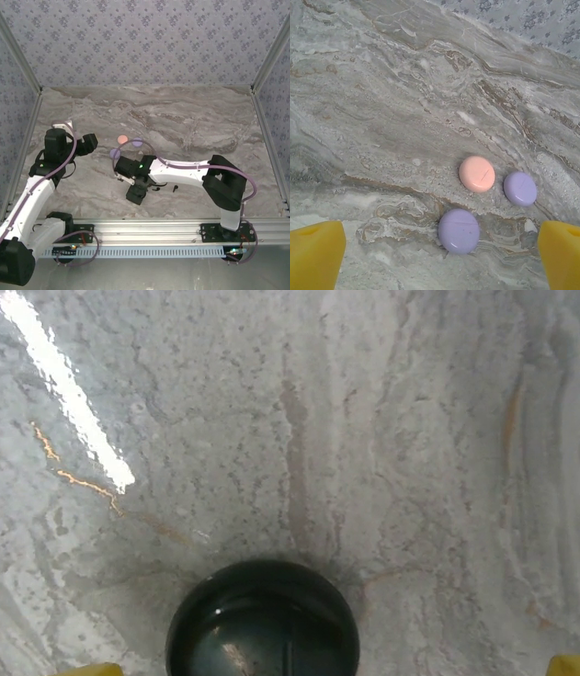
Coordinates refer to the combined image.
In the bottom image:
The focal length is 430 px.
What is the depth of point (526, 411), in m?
0.112
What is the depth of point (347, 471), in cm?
11.1
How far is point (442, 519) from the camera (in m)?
0.118
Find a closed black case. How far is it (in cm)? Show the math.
Position in the image: (261, 648)
Endpoints: (167, 650), (358, 650)
Span in pixels = 358 − 167 = 191 px
True span ≈ 4.8 cm
Distance = focal length × true span / span in pixels = 430 × 4.8 / 191 = 10.8 cm
